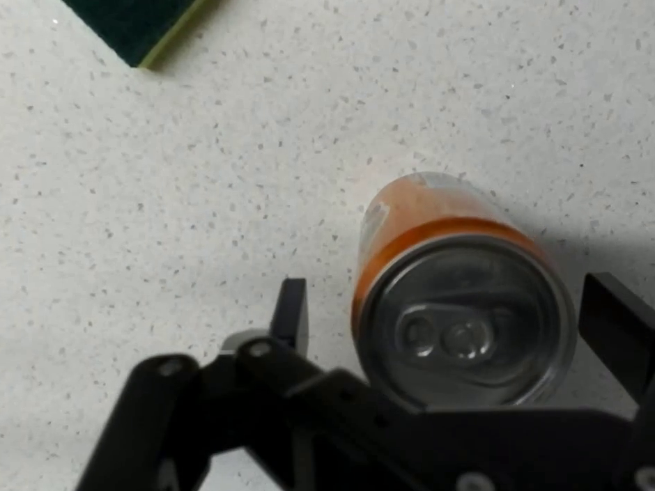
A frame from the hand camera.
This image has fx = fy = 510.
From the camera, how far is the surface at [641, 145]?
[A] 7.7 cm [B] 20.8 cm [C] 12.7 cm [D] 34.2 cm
[B] 20.8 cm
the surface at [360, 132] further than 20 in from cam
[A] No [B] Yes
[A] No
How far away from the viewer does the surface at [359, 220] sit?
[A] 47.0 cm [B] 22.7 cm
[B] 22.7 cm
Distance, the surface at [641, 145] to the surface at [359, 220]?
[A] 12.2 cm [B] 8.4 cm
[A] 12.2 cm
